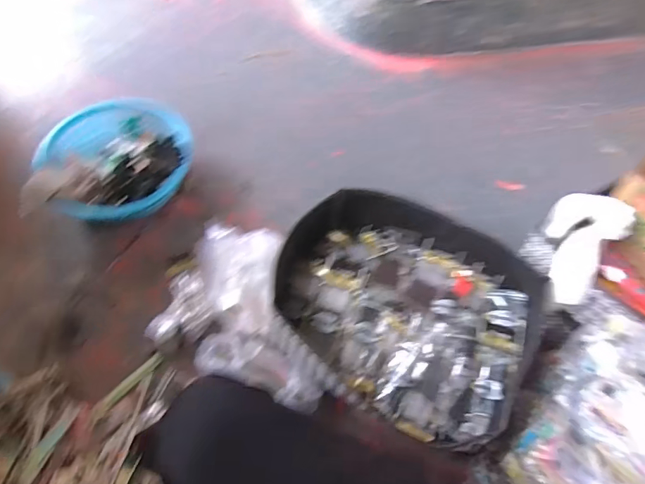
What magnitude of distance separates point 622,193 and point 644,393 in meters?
0.358

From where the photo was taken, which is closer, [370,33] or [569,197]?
[569,197]

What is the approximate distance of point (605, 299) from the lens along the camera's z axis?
0.760 m

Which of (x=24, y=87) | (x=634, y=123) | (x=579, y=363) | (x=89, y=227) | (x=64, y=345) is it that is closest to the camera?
(x=579, y=363)

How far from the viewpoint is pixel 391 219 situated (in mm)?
873

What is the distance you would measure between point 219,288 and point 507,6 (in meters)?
1.112

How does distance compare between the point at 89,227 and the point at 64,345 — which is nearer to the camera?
the point at 64,345

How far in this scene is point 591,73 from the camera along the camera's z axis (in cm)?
133.3

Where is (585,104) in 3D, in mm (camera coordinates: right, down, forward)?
(705, -371, 1253)

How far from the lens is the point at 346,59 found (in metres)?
1.304

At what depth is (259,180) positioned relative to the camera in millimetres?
1068

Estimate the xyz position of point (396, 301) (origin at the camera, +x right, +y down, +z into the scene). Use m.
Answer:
(0.129, 0.106, 0.803)

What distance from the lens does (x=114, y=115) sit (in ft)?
3.344

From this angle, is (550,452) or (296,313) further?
(296,313)

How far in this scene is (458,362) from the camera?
751 mm

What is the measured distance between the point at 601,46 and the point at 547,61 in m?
0.135

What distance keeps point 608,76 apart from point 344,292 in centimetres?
108.9

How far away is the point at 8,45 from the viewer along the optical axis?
4.239 feet

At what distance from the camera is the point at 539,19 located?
4.228ft

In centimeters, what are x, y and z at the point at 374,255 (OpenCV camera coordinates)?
(10.1, 2.6, 88.0)

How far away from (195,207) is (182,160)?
107 millimetres

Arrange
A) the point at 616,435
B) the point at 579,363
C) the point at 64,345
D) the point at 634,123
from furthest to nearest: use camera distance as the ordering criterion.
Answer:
the point at 634,123 > the point at 64,345 > the point at 579,363 > the point at 616,435

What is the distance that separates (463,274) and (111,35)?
4.269ft
